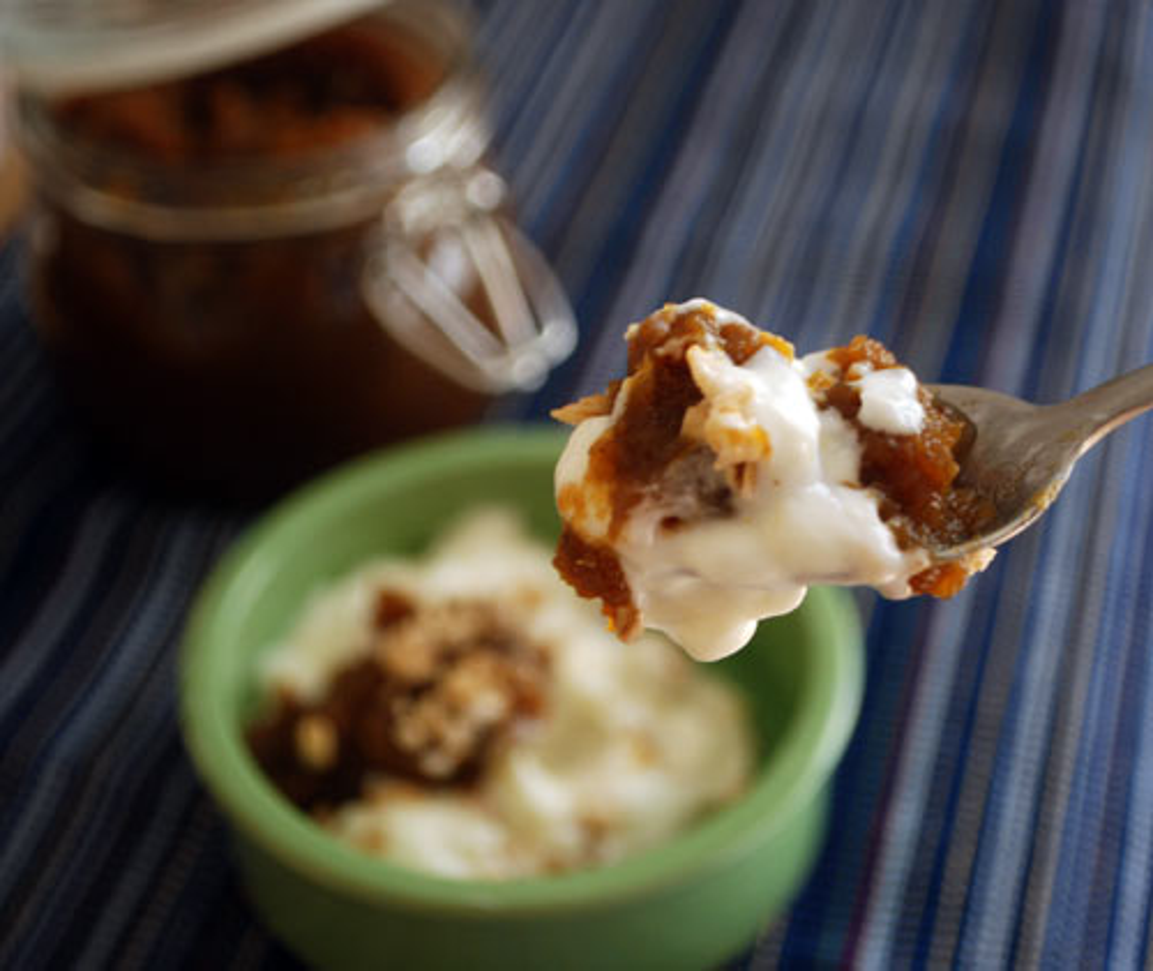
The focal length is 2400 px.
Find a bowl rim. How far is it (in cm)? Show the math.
Location: (517, 896)
Edges: (181, 665), (826, 776)
Apparent size = sqrt((826 - 181)**2 + (776 - 665)**2) = 654 px
Actual size ~ 10.8 cm
Depth = focal length * actual size / apparent size = 2400 * 10.8 / 654 = 39.6 cm
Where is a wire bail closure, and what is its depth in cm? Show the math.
Location: (466, 284)
Edges: (402, 190), (538, 386)
Apparent size = sqrt((538 - 402)**2 + (386 - 190)**2) = 239 px
Actual size ~ 4.8 cm
Depth = focal length * actual size / apparent size = 2400 * 4.8 / 239 = 48.2 cm
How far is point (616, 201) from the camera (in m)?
0.56
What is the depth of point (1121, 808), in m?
0.35
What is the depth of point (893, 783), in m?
0.43
